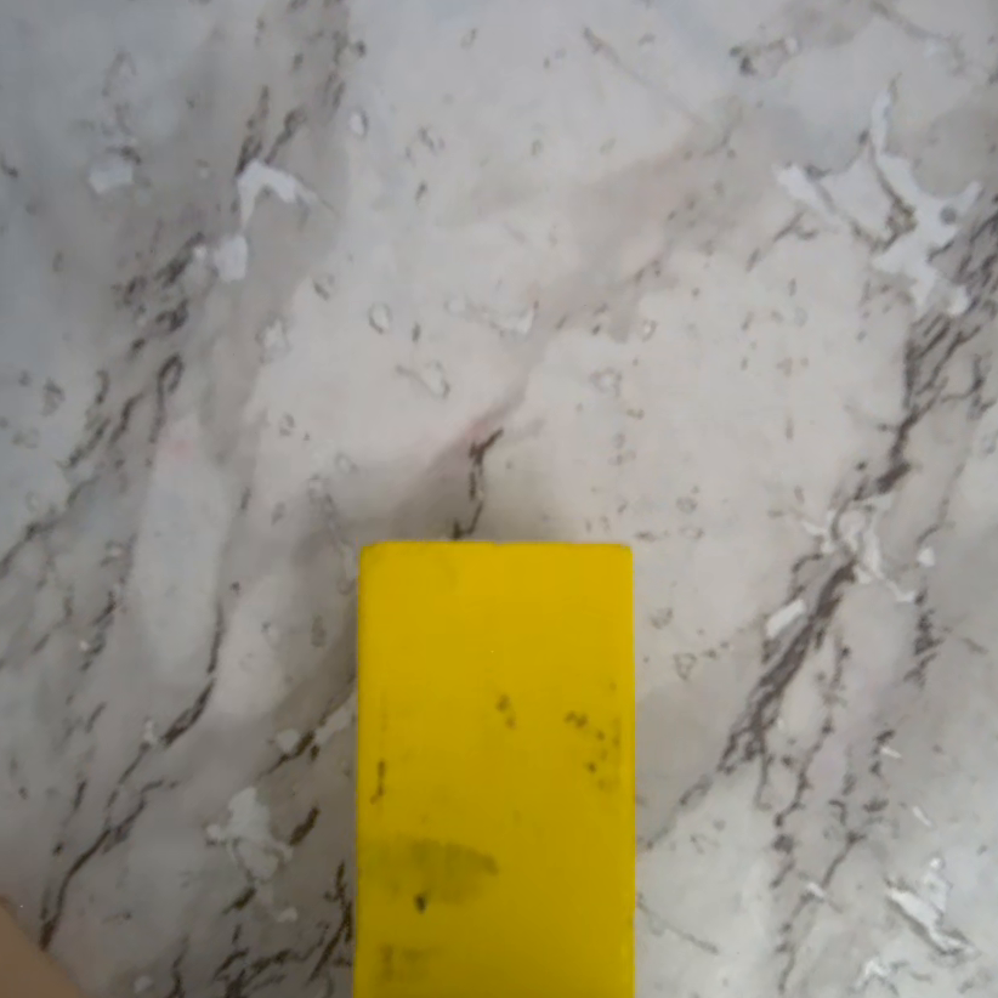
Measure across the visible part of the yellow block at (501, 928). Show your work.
Real span ≈ 2.7 cm
Endpoints: (358, 928), (632, 929)
Span in the image = √((632 - 358)² + (929 - 928)²) = 274 px
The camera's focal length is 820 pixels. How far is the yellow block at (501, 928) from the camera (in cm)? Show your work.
Distance = focal length · real span / span in the image = 820 · 2.7 / 274 = 8.1 cm
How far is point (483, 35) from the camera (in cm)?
10.9
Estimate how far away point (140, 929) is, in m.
0.10
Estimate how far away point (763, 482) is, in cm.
11.0
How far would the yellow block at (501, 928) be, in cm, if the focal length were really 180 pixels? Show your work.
Distance = focal length · real span / span in the image = 180 · 2.7 / 274 = 1.8 cm
